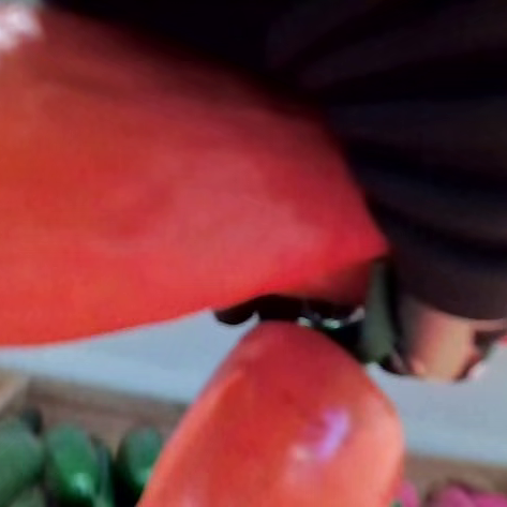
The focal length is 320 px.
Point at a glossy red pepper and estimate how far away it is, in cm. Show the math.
Pixel: (101, 185)
Endpoints: (135, 44), (135, 326)
Apparent span = 326 - 44 = 282 px
Physical span ~ 5.9 cm
Distance = focal length * physical span / apparent span = 320 * 5.9 / 282 = 6.7 cm
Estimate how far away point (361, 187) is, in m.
0.080
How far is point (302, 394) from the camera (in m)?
0.096
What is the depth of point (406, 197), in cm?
6.4
